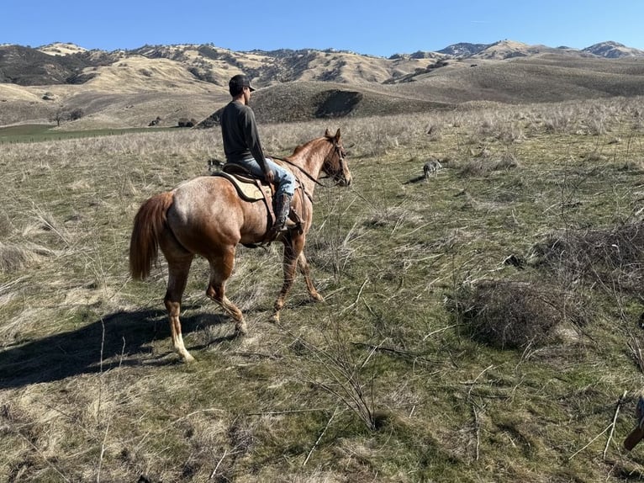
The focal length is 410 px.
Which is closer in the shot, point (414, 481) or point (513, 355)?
point (414, 481)

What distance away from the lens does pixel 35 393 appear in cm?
398

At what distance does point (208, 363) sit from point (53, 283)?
3.81m

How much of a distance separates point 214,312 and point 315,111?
5295 cm

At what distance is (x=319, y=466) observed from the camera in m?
2.92

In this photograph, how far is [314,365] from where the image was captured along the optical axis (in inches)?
164

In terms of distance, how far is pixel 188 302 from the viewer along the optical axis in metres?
5.87

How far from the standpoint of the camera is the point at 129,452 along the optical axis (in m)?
3.18

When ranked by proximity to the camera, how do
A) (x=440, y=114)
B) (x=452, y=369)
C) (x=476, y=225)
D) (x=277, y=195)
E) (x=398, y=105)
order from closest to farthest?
(x=452, y=369)
(x=277, y=195)
(x=476, y=225)
(x=440, y=114)
(x=398, y=105)

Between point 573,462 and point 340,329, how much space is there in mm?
2496

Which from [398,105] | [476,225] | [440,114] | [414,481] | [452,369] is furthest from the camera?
[398,105]

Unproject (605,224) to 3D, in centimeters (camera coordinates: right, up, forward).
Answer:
(451, 27, 657)

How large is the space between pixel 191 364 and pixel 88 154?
21.4m

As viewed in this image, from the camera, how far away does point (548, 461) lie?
2.85 m

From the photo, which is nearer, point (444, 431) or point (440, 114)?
point (444, 431)

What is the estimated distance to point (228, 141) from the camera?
502 centimetres

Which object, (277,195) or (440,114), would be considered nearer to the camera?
(277,195)

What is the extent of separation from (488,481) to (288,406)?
1.64m

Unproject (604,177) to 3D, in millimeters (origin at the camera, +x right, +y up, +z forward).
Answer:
(6235, 1399, 9117)

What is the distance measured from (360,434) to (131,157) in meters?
20.3

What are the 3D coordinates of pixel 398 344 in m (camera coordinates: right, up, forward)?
(0.81, -1.09, 4.38)

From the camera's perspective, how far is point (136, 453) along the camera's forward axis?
3154 mm

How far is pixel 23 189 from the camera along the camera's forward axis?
45.4 feet
